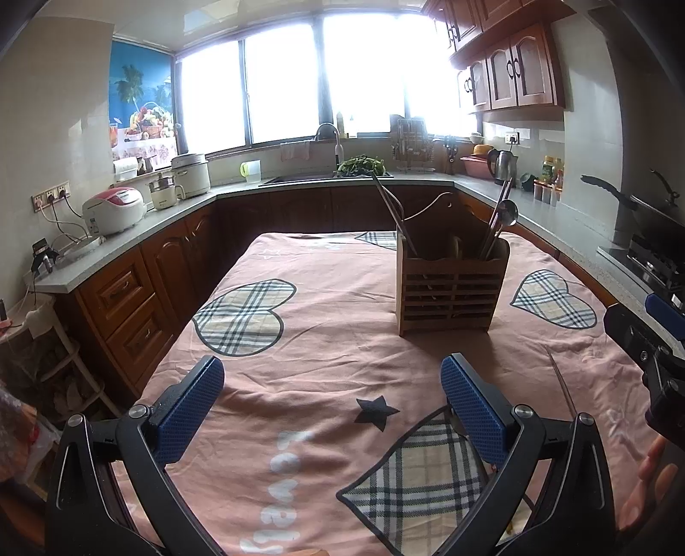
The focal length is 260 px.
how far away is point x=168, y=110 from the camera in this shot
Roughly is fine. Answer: 168 centimeters
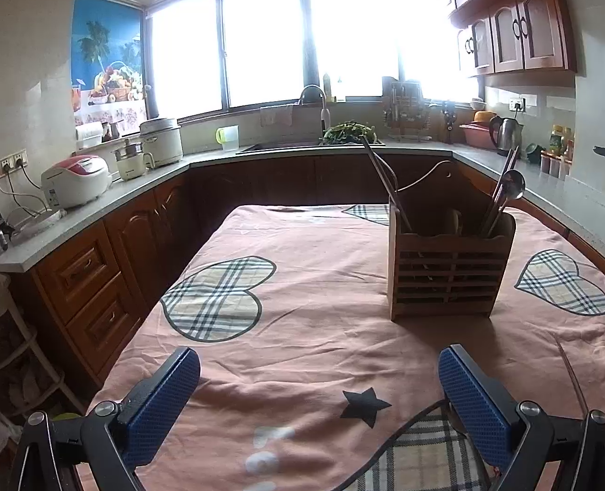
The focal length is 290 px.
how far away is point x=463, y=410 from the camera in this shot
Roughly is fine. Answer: 8 centimeters
